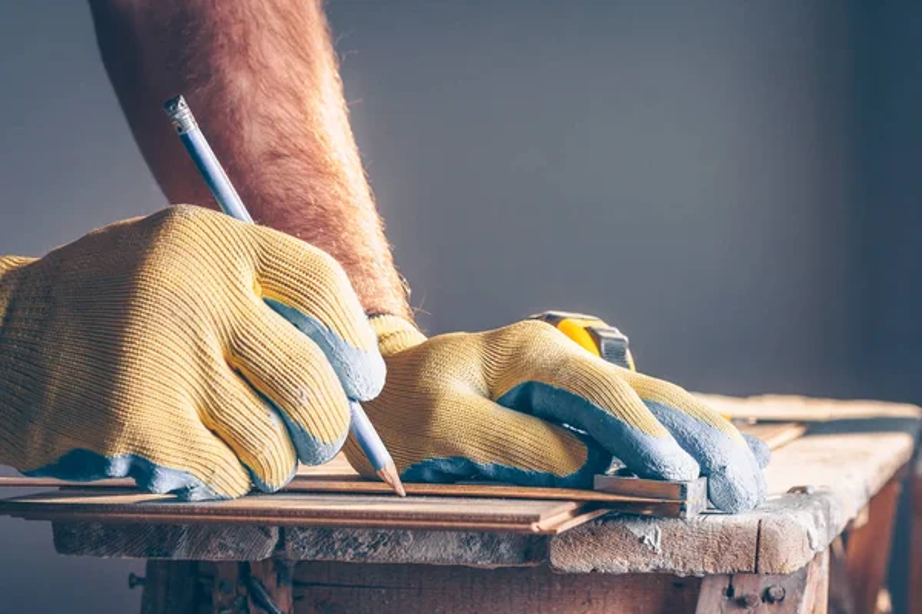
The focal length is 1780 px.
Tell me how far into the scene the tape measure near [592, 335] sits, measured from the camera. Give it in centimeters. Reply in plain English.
94.8 centimeters, roughly.
